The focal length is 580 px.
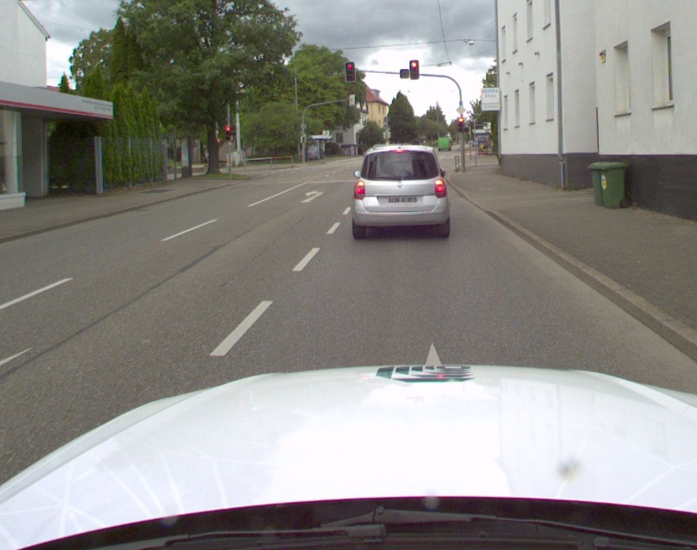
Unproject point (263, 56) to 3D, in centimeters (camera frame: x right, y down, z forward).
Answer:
(-517, -1312, 3417)

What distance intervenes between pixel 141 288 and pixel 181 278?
504mm

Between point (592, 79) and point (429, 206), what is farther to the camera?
point (592, 79)

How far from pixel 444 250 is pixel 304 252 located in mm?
2043

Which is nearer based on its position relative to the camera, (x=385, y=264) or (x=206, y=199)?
(x=385, y=264)

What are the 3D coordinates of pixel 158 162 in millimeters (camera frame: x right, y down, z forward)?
(-8891, -5380, 28164)

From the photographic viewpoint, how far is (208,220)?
45.6 ft

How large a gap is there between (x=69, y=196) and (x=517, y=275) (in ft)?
65.0

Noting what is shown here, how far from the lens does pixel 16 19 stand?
16921mm

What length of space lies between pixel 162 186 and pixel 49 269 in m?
19.2

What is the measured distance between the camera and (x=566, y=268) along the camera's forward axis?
683 centimetres

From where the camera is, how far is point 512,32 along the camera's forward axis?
69.2 ft

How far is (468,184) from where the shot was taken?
20.5 meters

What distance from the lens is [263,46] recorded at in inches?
1282

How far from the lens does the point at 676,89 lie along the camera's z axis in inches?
349

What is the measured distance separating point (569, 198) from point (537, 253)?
265 inches

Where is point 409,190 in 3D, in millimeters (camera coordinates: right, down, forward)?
(996, -1318, 9139)

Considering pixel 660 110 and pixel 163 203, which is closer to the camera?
pixel 660 110

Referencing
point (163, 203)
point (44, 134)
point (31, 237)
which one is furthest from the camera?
point (44, 134)

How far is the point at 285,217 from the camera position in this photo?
13.2m

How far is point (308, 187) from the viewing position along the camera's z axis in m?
23.2

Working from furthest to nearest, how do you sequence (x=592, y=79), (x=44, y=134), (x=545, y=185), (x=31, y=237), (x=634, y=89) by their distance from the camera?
(x=44, y=134), (x=545, y=185), (x=592, y=79), (x=31, y=237), (x=634, y=89)

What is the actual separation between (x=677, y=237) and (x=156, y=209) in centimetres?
1457
